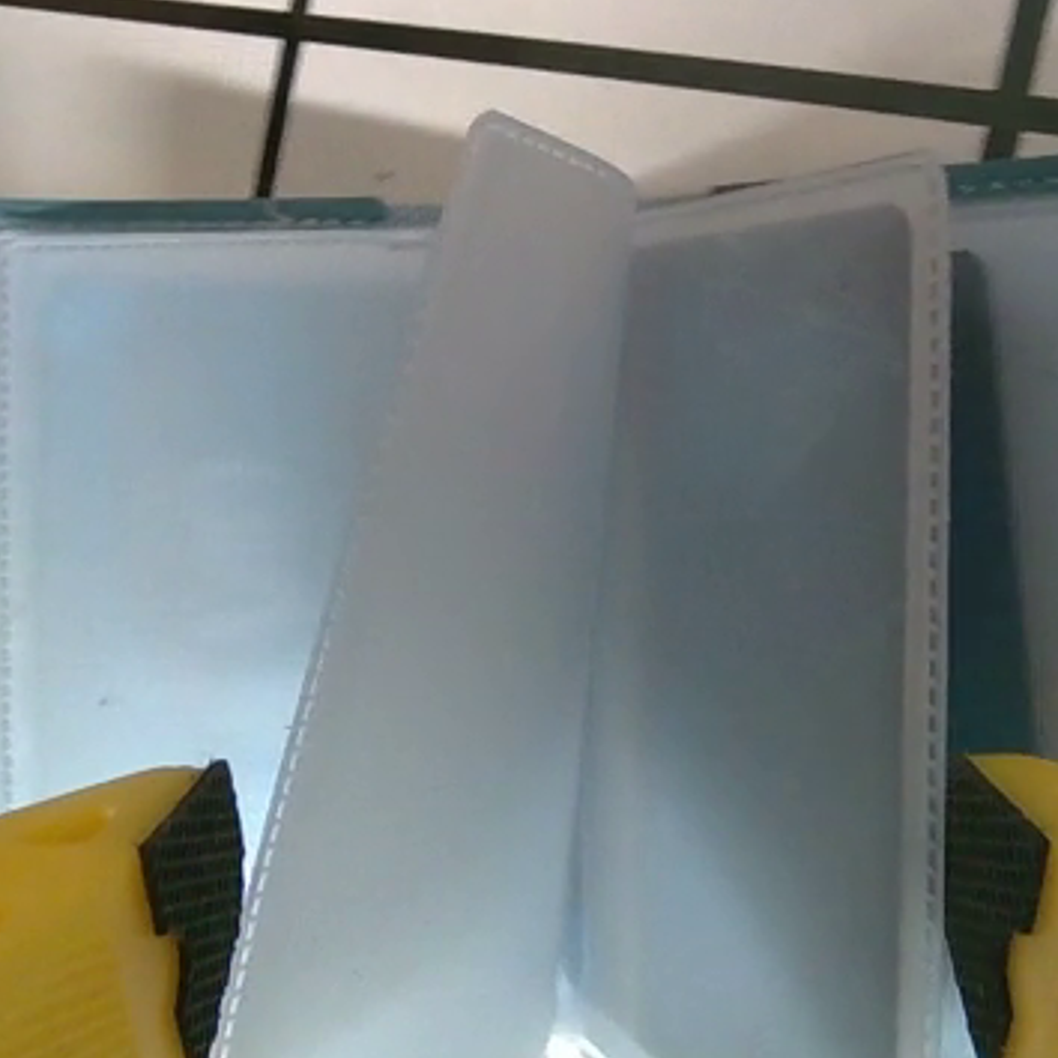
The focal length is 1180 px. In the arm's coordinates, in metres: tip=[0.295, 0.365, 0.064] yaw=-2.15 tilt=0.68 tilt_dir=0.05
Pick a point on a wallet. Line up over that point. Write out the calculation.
Wallet: at (557, 524)
Where the gripper would land: (703, 750)
Offset right in the image ≈ -0.013 m
Offset up in the image ≈ 0.022 m
Image right, in the arm's axes = (cos(yaw), sin(yaw)) = (cos(-2.15), sin(-2.15)) = (-0.547, -0.837)
Image up, in the arm's axes = (-sin(yaw), cos(yaw)) = (0.837, -0.547)
Move = offset right × image right + offset up × image up = -0.013 × (-0.547, -0.837) + 0.022 × (0.837, -0.547) = (0.026, -0.001) m
Goal = tip + move = (0.295, 0.365) + (0.026, -0.001) = (0.321, 0.364) m
Length of the move = √(0.026² + (-0.001)²) = 0.026 m
Lined up before moving (within 0.02 m)? 0.026 ≥ 0.02, so no
